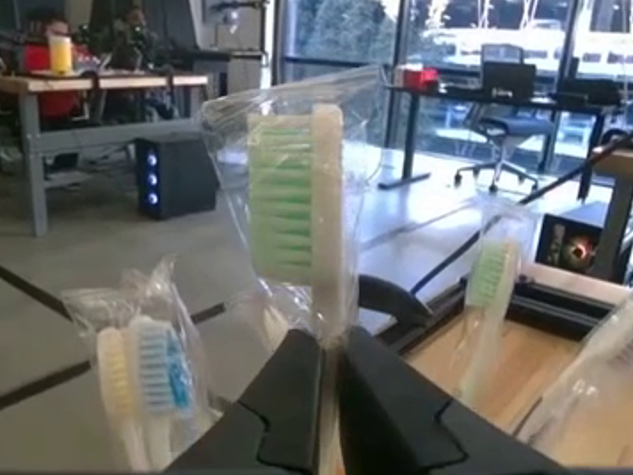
Q1. How far is the surface at x=162, y=194 from me, looking through this camera? (in m) Roughly is fine. Tell me briefly.
A1. The distance from the camera to the surface at x=162, y=194 is 3.5 m.

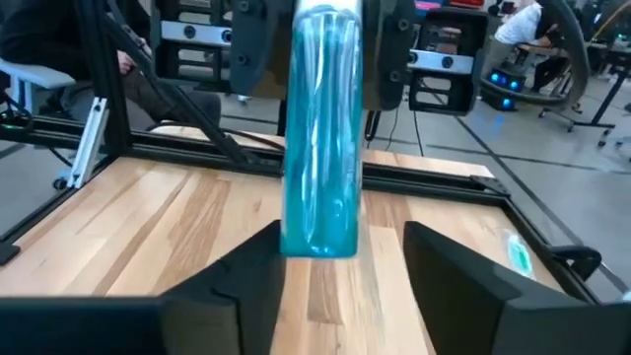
Q2. How far is the surface at x=518, y=256 from me, looking through this camera? (in m) Roughly is fine. Tell me briefly.
A2. The distance from the camera to the surface at x=518, y=256 is 0.3 m.

